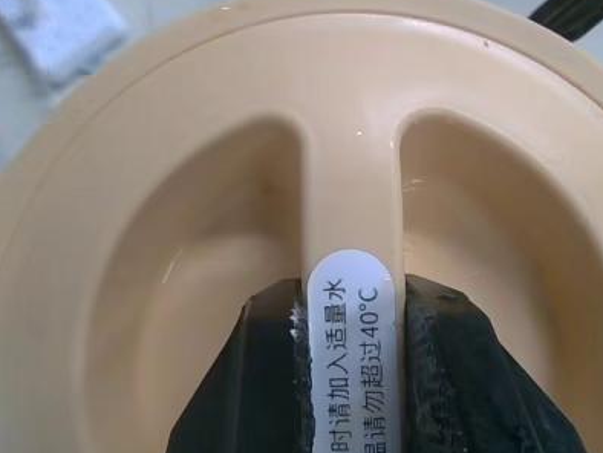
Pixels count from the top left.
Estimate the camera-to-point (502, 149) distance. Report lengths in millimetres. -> 109 millimeters
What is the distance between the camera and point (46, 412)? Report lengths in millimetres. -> 94 millimeters
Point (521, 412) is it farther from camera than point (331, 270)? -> No
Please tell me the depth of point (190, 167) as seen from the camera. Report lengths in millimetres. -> 107 millimeters
